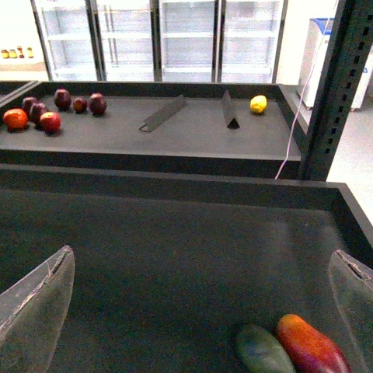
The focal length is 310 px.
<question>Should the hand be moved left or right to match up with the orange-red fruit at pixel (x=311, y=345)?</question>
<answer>That's right.</answer>
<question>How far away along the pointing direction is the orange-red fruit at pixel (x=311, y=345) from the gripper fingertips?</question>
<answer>20.1 cm.</answer>
